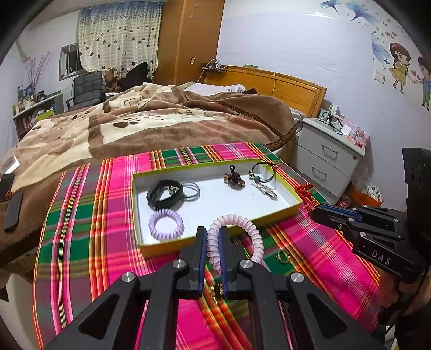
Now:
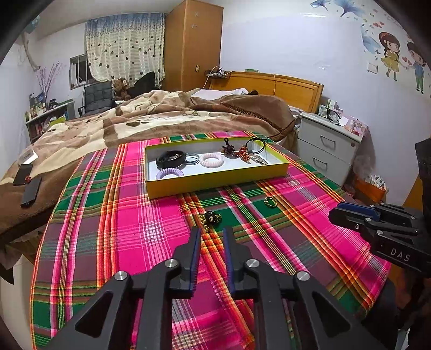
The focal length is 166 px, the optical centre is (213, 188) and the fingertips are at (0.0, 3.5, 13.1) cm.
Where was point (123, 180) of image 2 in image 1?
[108, 222]
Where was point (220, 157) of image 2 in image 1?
[224, 187]
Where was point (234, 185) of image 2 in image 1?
[242, 234]
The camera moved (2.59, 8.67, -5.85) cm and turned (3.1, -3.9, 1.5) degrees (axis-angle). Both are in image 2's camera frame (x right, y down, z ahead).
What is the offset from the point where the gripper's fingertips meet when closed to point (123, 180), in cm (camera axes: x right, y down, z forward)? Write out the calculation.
Same point in image 1: (108, 222)
Lens distortion: too large to triangulate
Depth by eye ~ 28.6 cm
Right of the camera ~ -17.5 cm
Down from the camera ~ -1.6 cm
Offset = (right, down, depth) - fingertips = (-17.5, -1.6, 28.6) - (0.0, 3.5, 13.1) = (-17.5, -5.1, 15.5) cm
Is that point where the fingertips would close? no
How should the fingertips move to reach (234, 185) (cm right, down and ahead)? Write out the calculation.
Same point in image 1: (242, 234)
Lens distortion: small
Without the rotation = (242, 234) rotated by (-3.1, 3.9, -1.5) degrees = (256, 244)
Disparity in y = 244 - 185 = 59 px
Pixels from centre = 244 - 188 = 56 px
Depth = (focal length * move down - pixels from centre * move ahead) / disparity = (166 * 8.67 - 56 * (-5.85)) / 59 = (1439.22 - (-327.6)) / 59 = 1766.82 / 59 = 29.9 cm
Right of the camera = (x - centre x) * depth / focal length = (234 - 213) * 29.9 / 166 = 3.8 cm
Down from the camera = (y - centre y) * depth / focal length = (185 - 188) * 29.9 / 166 = -0.5 cm
Offset = (right, down, depth) - fingertips = (3.8, -0.5, 29.9) - (0.0, 3.5, 13.1) = (3.8, -4.0, 16.8) cm
Is that point where the fingertips would close? no
